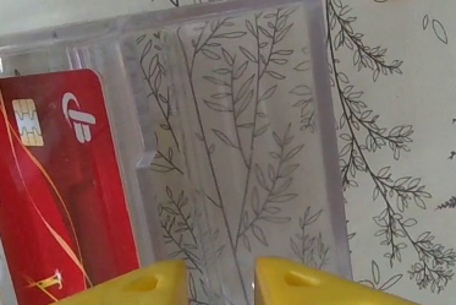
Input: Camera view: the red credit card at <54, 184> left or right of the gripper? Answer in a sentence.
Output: The side of the gripper that the red credit card at <54, 184> is on is the left.
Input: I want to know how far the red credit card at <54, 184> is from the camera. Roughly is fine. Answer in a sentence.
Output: Relative to the camera, the red credit card at <54, 184> sits at a depth of 106 millimetres.
